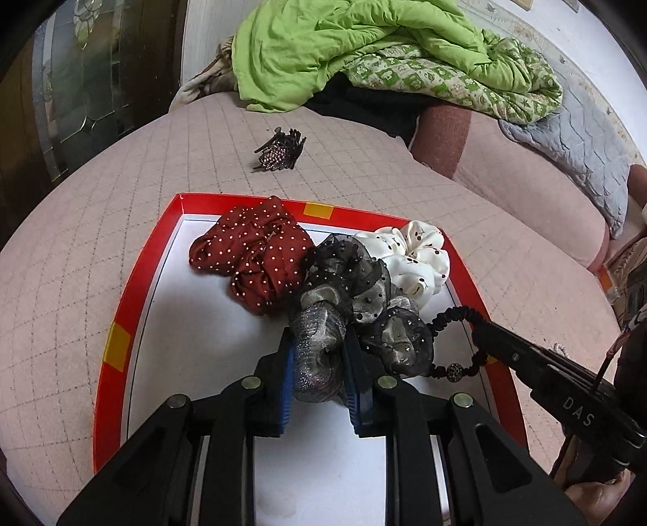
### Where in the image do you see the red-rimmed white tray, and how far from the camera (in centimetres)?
<121, 308>, 11.0 cm

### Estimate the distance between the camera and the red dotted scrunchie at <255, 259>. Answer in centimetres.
Its depth is about 14.8 cm.

